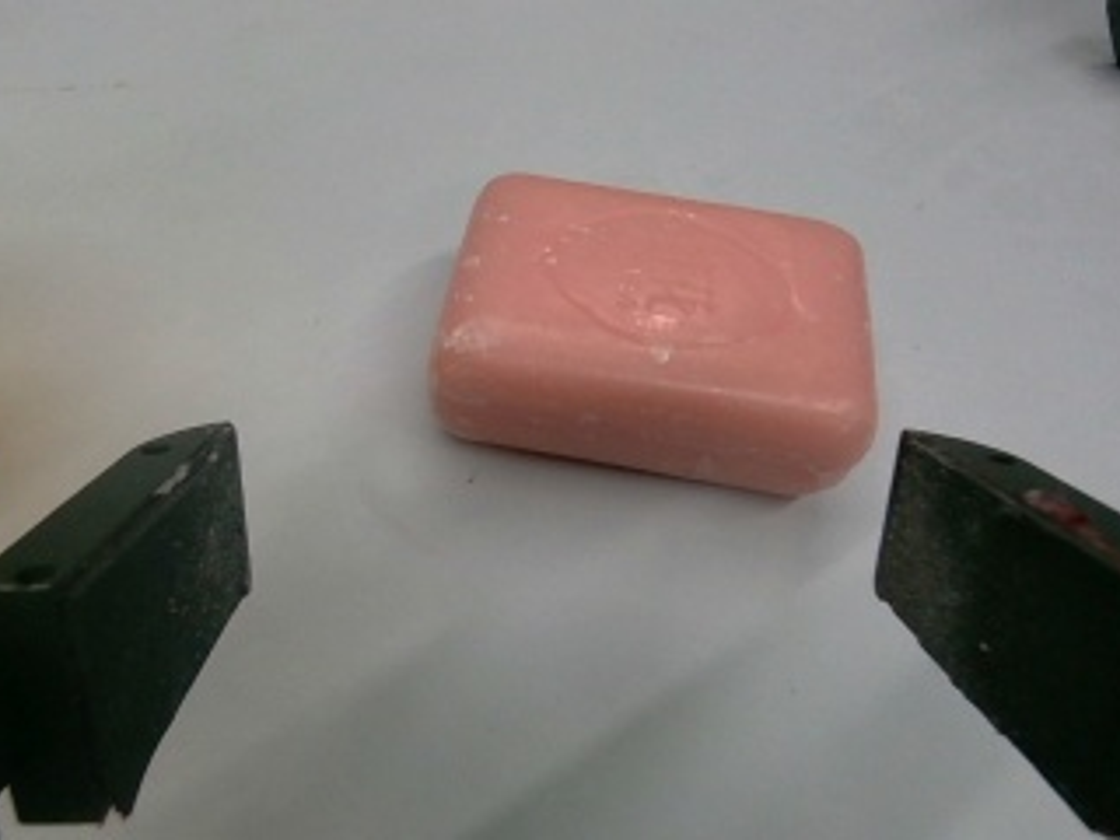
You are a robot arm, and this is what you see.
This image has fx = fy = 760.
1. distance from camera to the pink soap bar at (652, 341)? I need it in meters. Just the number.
0.127
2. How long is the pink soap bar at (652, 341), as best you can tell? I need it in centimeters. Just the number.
7.4
